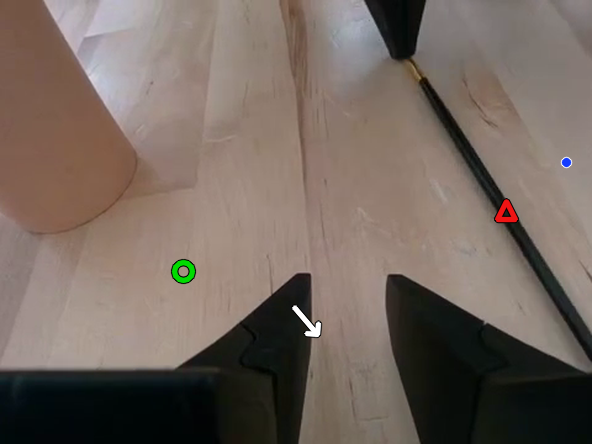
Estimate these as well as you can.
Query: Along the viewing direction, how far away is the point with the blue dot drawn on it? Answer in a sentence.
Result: The point with the blue dot drawn on it appears at a camera distance of 14.4cm.
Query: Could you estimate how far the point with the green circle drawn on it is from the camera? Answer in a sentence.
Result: The distance from the camera to the point with the green circle drawn on it is 14.8cm.
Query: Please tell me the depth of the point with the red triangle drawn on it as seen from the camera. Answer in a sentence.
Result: The point with the red triangle drawn on it appears at a camera distance of 13.5cm.
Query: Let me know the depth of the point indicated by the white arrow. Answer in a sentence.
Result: The z-distance from the camera to the point indicated by the white arrow is 12.4cm.
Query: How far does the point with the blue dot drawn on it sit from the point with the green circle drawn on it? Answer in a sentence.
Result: As the crow flies, the point with the green circle drawn on it to the point with the blue dot drawn on it is 14.8cm.
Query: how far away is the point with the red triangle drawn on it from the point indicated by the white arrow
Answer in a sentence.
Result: Measured in 3D, the distance from the point indicated by the white arrow to the point with the red triangle drawn on it is 7.8cm.
